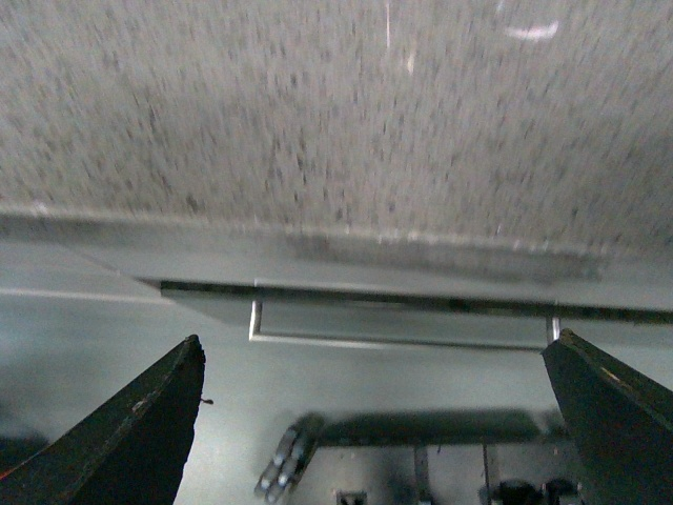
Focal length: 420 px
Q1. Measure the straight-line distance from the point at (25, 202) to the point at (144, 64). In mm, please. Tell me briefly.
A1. Looks like 62 mm.

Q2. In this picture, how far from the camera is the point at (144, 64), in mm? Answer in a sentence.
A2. It's 138 mm away.

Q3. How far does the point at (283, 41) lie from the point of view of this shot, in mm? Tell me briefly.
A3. Maybe 138 mm.

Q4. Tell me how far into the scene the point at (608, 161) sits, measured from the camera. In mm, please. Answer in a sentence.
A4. The point at (608, 161) sits about 137 mm away.

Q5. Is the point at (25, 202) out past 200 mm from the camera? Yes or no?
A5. No.

